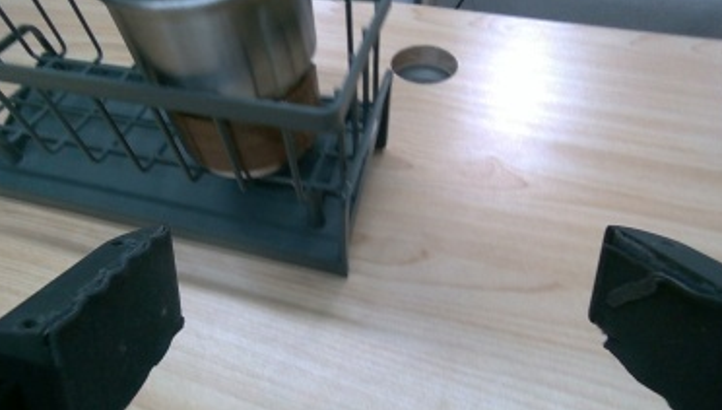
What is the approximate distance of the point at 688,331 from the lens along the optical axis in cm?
6.5

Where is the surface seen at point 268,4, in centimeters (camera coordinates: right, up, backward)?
(-3.0, 6.4, -13.5)

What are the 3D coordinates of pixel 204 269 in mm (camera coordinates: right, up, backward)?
(-82, -34, -218)

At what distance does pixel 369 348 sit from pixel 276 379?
0.04m

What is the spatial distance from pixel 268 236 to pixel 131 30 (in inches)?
4.30

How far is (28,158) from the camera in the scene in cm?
24.5

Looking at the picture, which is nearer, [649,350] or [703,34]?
[649,350]

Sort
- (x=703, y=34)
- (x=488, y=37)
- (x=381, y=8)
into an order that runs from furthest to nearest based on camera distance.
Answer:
(x=703, y=34) → (x=488, y=37) → (x=381, y=8)

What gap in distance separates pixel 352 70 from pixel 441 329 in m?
0.12

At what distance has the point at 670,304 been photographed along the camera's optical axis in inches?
2.67

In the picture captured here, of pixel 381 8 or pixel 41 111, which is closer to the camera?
pixel 381 8

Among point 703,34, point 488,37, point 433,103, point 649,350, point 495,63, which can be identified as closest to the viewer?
point 649,350

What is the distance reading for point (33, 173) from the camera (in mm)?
241

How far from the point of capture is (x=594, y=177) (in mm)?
250

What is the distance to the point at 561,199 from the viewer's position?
0.793ft

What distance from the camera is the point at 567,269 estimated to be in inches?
8.43

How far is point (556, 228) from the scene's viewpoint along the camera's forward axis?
0.753 feet

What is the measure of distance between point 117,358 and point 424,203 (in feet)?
0.63

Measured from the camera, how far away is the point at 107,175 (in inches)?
9.22

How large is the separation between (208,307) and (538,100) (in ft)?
0.82

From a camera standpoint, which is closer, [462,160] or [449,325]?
[449,325]

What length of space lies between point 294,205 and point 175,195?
0.07 metres

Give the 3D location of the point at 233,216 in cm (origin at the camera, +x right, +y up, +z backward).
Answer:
(-6.6, -0.6, -21.8)
